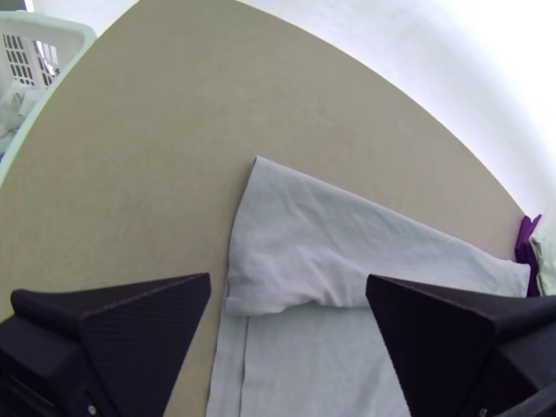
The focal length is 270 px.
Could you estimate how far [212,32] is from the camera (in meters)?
0.262

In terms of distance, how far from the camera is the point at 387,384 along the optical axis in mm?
238

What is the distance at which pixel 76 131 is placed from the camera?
18.5 centimetres

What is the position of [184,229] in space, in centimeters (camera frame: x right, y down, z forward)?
(-7.7, 1.7, 20.8)

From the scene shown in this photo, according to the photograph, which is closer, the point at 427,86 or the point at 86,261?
the point at 86,261

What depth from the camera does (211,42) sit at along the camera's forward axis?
0.258 meters

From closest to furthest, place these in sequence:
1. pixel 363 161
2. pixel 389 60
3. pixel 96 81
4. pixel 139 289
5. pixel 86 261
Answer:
pixel 139 289
pixel 86 261
pixel 96 81
pixel 363 161
pixel 389 60

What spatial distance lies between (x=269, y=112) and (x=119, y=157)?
6.05 inches

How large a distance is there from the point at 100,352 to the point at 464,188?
499 millimetres

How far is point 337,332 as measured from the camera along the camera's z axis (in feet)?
0.764

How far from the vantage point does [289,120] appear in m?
0.269

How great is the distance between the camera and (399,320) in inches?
3.07

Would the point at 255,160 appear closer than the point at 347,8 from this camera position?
Yes

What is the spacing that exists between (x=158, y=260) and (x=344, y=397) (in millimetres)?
225

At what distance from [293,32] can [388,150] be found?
20.8 centimetres

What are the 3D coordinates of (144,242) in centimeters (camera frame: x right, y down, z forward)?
(-10.7, 2.6, 19.3)

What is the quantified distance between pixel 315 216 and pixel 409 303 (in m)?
0.182

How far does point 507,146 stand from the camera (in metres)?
0.429

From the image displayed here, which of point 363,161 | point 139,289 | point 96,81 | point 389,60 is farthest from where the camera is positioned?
point 389,60

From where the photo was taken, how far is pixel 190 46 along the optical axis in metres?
0.247

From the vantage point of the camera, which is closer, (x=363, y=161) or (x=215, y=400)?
(x=215, y=400)

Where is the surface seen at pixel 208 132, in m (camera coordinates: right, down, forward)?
(-0.065, -0.070, 0.233)

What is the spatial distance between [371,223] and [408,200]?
0.252 feet
